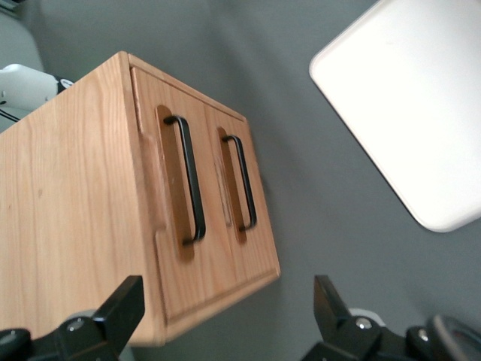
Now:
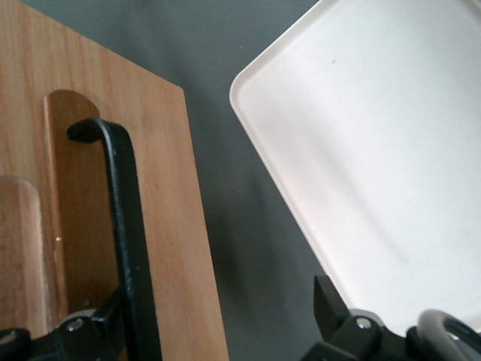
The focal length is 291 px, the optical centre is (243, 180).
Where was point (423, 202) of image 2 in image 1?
[457, 129]
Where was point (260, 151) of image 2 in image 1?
[334, 107]
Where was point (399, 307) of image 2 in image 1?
[443, 201]
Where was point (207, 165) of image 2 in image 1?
[291, 121]
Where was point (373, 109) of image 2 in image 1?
[419, 71]
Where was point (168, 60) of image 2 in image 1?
[255, 48]
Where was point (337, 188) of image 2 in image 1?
[394, 127]
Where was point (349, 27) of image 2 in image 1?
[400, 17]
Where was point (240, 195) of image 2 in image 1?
[319, 140]
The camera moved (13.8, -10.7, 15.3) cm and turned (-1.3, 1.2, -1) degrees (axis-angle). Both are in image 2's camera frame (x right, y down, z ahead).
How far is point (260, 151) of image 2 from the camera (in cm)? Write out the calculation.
In image 1: (334, 107)
Lens distortion: small
Without the rotation = (334, 107) rotated by (1.3, -1.2, 1) degrees = (329, 102)
Parallax in x = 329 - 260 = 69 px
Pixels from centre = 329 - 243 = 86 px
Depth = (focal length * move right - pixels from centre * move ahead) / parallax = (291 * 13.8 - 86 * 15.3) / 69 = (4015.8 - 1315.8) / 69 = 2700 / 69 = 39.1 cm
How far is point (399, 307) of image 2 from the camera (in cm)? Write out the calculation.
In image 1: (443, 201)
Lens distortion: small
Without the rotation = (443, 201) rotated by (1.3, -1.2, 1) degrees = (434, 198)
Parallax in y = 198 - 307 = -109 px
Pixels from centre = 198 - 180 = 18 px
Depth = (focal length * move down - pixels from centre * move ahead) / parallax = (291 * (-10.7) - 18 * 15.3) / (-109) = (-3113.7 - 275.4) / (-109) = -3389.1 / (-109) = 31.1 cm
